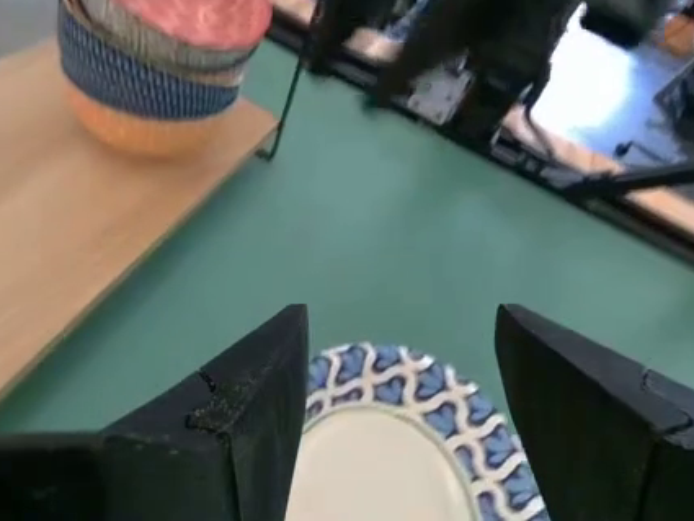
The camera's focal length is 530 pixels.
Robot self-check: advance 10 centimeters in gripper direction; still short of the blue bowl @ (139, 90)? Yes
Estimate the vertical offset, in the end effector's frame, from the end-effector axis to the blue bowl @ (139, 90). Move 2.9 centimeters up.
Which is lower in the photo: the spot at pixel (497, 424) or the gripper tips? In the photo, the spot at pixel (497, 424) appears lower than the gripper tips.
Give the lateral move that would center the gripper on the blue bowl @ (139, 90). Around 14.7 centimeters to the left.
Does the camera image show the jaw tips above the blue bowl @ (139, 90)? No.
